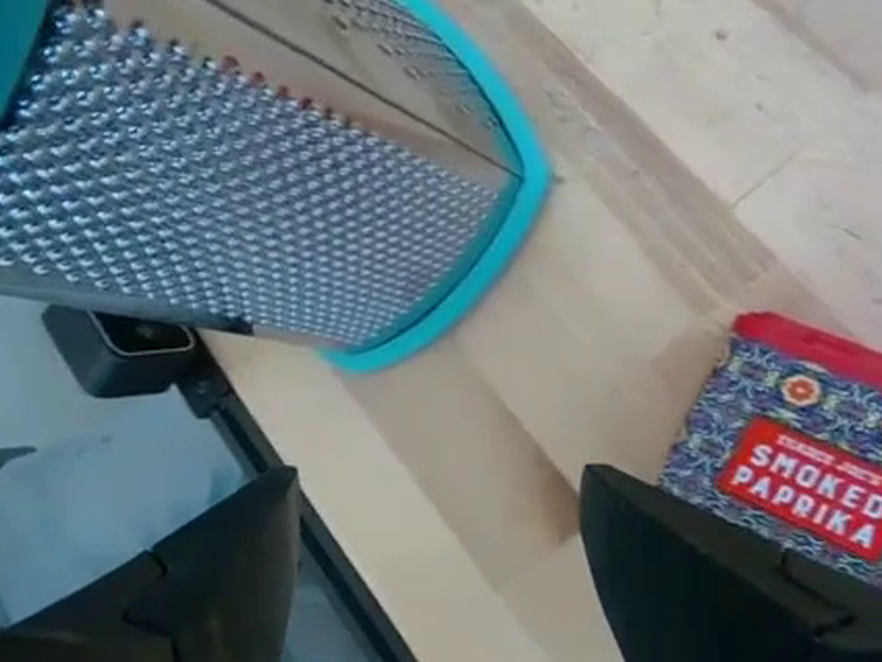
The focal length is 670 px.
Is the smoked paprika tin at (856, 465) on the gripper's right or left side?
right
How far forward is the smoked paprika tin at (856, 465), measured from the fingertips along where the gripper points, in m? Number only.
0.038
